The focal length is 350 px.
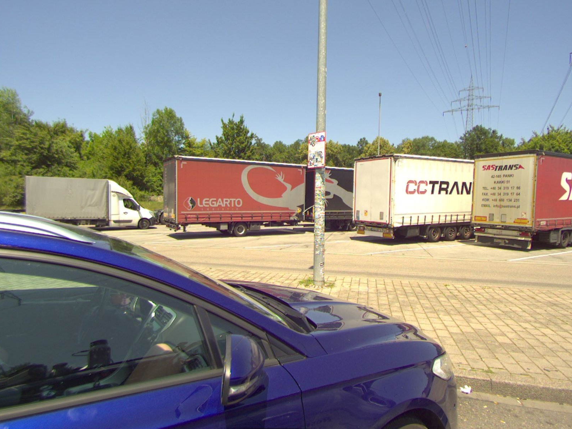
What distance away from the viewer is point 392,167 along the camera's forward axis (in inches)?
631

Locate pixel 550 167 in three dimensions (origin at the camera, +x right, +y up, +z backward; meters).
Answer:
(11.20, 1.92, -15.37)

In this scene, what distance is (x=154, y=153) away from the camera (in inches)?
1598

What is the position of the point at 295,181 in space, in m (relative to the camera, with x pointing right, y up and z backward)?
(0.56, 1.88, -20.88)

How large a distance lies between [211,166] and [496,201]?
524 inches

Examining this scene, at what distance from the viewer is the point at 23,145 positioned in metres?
36.1

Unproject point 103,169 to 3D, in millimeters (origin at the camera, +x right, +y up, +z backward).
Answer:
(-19476, 4628, -36744)

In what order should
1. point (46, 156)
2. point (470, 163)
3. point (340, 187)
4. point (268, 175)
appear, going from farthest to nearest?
1. point (46, 156)
2. point (340, 187)
3. point (268, 175)
4. point (470, 163)

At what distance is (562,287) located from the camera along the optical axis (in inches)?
260

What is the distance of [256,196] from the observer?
769 inches

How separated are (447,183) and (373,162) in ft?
14.3

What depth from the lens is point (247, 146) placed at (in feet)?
148

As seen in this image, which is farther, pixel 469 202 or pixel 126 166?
pixel 126 166

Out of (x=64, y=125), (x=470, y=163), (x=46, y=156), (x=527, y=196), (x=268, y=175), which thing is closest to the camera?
(x=527, y=196)

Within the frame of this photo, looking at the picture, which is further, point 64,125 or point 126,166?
point 64,125

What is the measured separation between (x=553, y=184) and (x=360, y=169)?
8077 mm

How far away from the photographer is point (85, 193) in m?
21.2

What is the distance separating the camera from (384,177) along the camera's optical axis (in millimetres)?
16204

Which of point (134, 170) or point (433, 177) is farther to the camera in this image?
point (134, 170)

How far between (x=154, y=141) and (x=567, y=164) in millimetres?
37289

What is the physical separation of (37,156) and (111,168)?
751 cm

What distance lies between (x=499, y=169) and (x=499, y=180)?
44cm

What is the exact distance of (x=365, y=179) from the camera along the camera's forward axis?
1726 centimetres
